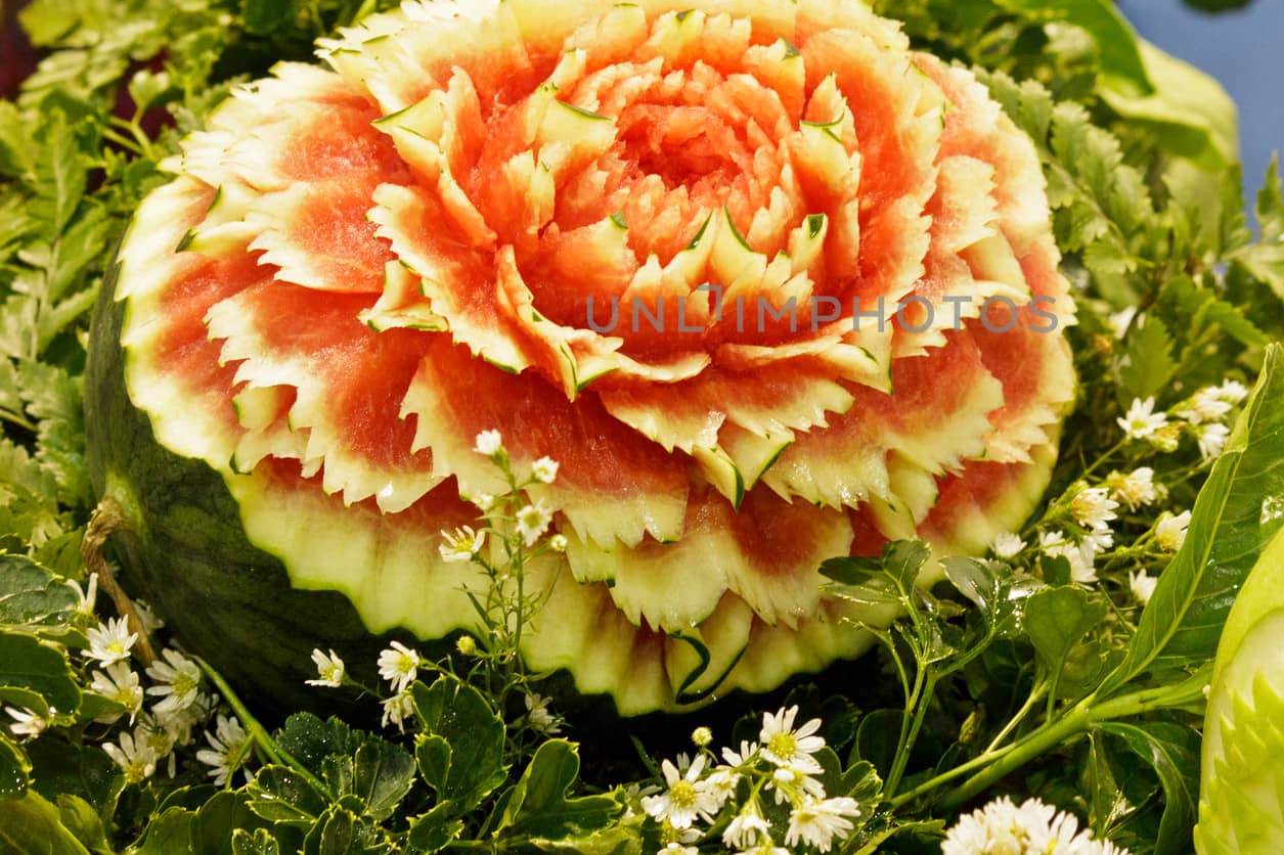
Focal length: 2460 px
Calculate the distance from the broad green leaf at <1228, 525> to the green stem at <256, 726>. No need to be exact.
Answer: Around 277 mm.
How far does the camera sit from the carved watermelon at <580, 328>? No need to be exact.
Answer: Around 687 mm.
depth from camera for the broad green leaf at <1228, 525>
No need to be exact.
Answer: Around 678 mm.
